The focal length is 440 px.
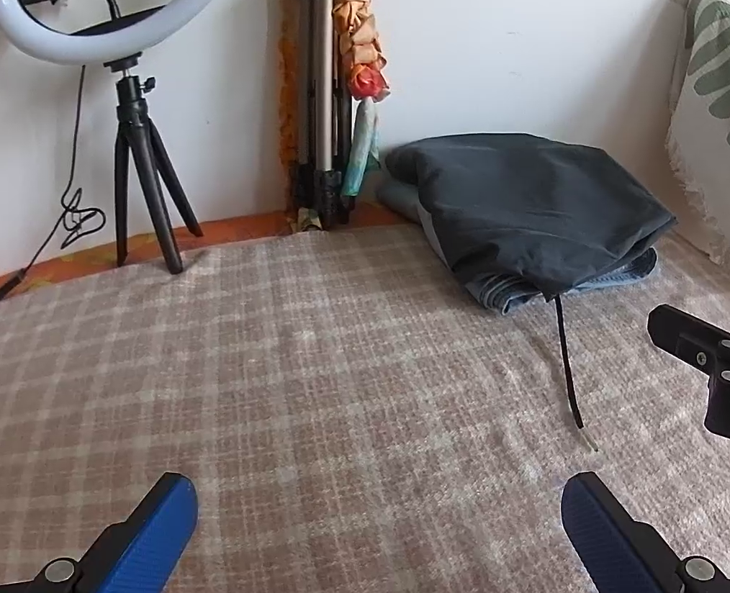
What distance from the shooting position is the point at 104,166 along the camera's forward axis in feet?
1.449

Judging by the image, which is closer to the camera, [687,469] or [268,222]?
[687,469]

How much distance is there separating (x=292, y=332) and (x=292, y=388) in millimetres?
59

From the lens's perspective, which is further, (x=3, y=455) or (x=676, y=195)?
(x=676, y=195)

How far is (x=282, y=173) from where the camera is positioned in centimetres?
51.3

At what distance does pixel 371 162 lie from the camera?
484 millimetres

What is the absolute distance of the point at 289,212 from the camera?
19.51 inches

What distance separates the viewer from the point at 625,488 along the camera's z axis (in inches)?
8.65

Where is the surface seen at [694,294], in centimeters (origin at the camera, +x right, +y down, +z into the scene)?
(37.3, -1.4, 40.5)

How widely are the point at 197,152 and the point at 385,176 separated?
22.9 cm

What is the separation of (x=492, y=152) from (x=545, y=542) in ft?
1.407

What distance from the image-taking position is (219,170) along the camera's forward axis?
19.30 inches

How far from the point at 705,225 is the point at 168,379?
67.7cm

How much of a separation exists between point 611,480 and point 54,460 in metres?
0.364

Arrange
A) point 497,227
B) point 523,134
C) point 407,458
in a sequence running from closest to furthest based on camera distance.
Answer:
point 407,458 < point 497,227 < point 523,134

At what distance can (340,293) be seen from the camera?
384 millimetres

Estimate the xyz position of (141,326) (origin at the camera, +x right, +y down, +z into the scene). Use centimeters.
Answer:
(-19.2, 2.1, 34.7)

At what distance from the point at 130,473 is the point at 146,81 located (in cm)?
34.8

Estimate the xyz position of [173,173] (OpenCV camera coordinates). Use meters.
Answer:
(-0.203, -0.135, 0.430)

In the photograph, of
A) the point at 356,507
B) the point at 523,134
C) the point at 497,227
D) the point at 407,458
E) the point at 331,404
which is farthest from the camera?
the point at 523,134

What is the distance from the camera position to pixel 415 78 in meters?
0.481

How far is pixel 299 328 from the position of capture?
0.344 m

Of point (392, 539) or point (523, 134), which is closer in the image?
point (392, 539)
